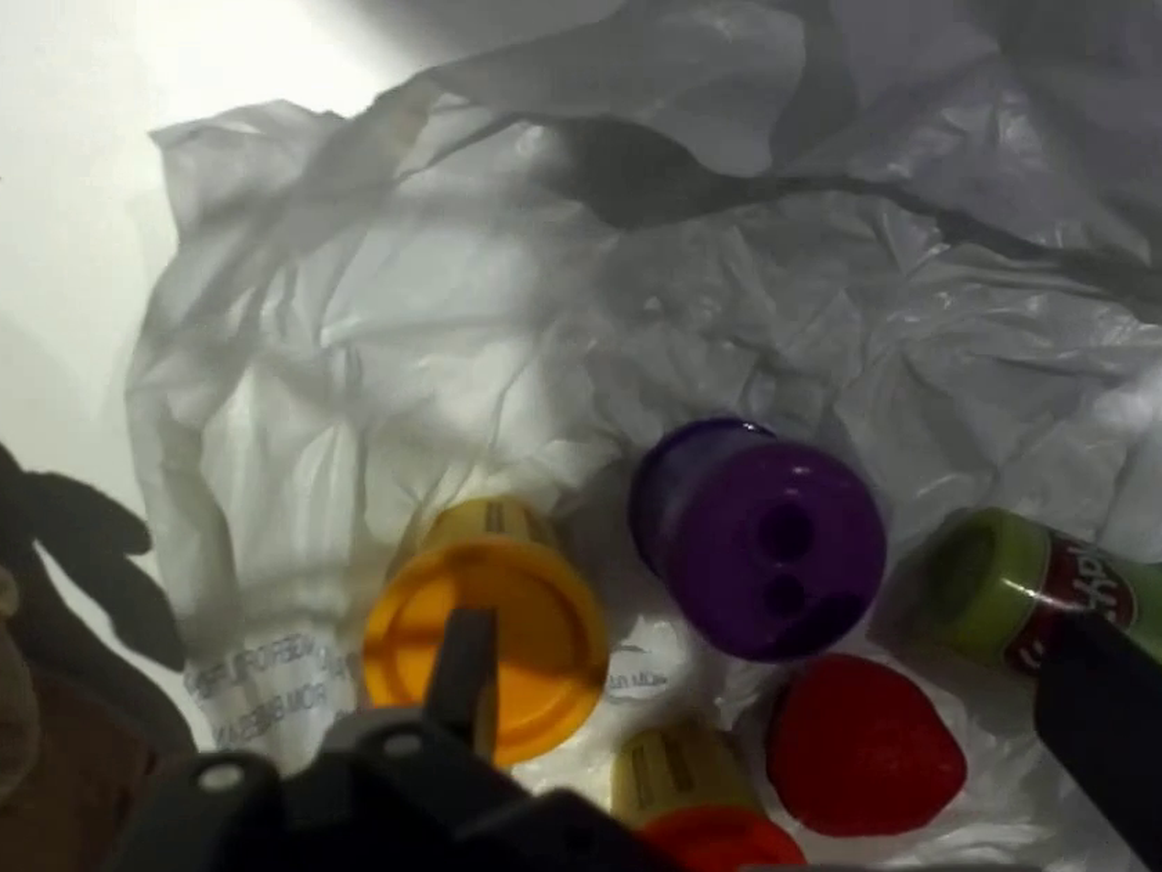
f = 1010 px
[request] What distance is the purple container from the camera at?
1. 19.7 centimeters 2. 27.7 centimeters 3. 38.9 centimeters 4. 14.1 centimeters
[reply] 1
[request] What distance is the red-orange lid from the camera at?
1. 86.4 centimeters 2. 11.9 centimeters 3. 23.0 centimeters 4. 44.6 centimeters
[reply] 3
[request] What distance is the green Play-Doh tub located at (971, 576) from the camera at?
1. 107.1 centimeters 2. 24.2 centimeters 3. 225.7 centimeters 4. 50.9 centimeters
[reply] 2
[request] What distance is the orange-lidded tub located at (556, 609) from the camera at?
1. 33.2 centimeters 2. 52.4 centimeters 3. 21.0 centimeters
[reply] 3
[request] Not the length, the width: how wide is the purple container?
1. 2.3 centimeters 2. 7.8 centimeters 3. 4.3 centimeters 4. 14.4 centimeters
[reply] 3
